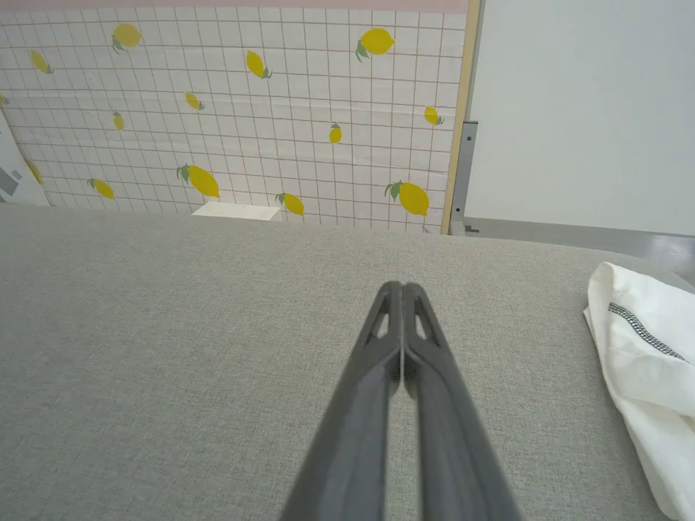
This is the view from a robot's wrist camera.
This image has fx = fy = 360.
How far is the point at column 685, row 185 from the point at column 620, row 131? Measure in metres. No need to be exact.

0.27 metres

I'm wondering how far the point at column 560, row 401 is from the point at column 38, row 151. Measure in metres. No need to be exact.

1.46 metres

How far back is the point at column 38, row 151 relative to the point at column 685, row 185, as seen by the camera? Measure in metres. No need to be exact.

0.24 metres

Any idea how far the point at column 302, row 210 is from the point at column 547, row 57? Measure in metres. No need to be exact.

0.75 metres

